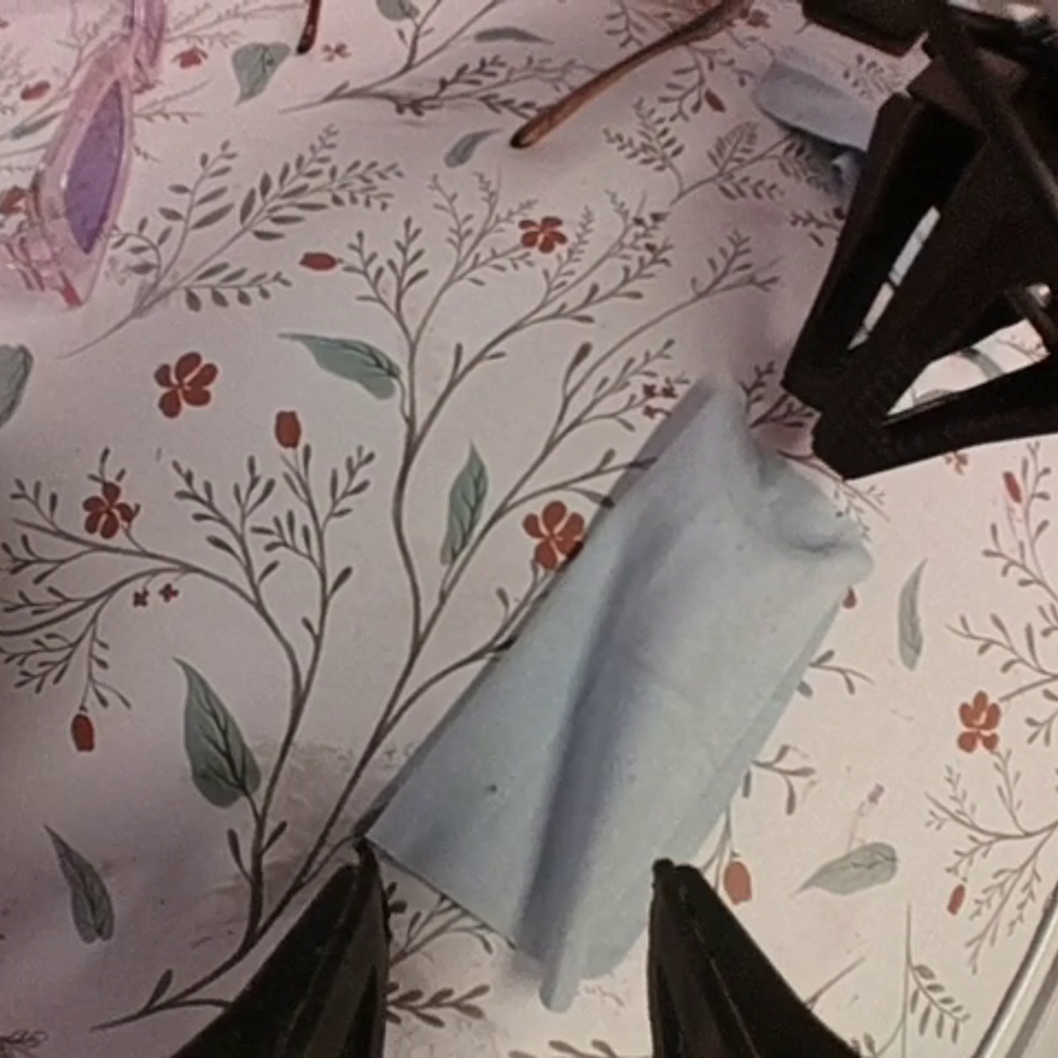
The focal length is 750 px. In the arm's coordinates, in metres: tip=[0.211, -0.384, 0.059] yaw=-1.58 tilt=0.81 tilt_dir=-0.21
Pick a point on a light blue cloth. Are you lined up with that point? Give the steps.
Light blue cloth: pixel (598, 750)
Where the gripper would land if it went straight down: (463, 856)
Offset right in the picture ≈ 0.029 m
Offset up in the picture ≈ 0.022 m
Picture right, in the arm's axes = (cos(yaw), sin(yaw)) = (cos(-1.58), sin(-1.58)) = (-0.009, -1.000)
Picture up, in the arm's axes = (-sin(yaw), cos(yaw)) = (1.000, -0.009)
Move = offset right × picture right + offset up × picture up = 0.029 × (-0.009, -1.000) + 0.022 × (1.000, -0.009) = (0.022, -0.029) m
New position = tip + move = (0.211, -0.384) + (0.022, -0.029) = (0.233, -0.413) m
Distance to move = √(0.022² + (-0.029)²) = 0.036 m
Lined up (within 0.02 m)? 0.036 ≥ 0.02, so no
